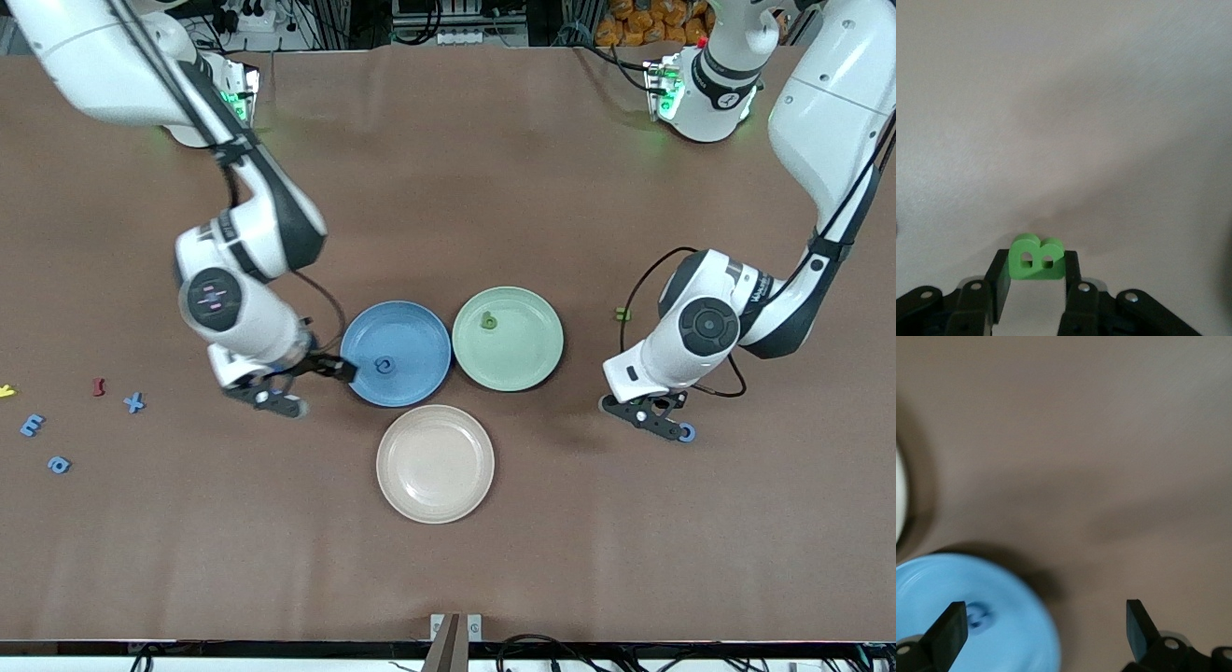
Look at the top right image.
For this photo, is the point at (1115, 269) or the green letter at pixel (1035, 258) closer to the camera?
The green letter at pixel (1035, 258).
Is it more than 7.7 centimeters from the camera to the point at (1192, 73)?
Yes.
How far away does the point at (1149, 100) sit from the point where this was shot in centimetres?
16.0 centimeters.
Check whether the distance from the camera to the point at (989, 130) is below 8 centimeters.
No.
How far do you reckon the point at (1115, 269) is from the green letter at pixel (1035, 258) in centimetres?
5.6 centimeters.
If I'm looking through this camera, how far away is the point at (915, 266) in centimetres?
17.1 centimeters.
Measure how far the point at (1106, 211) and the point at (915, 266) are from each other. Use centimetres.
12.9 centimeters.
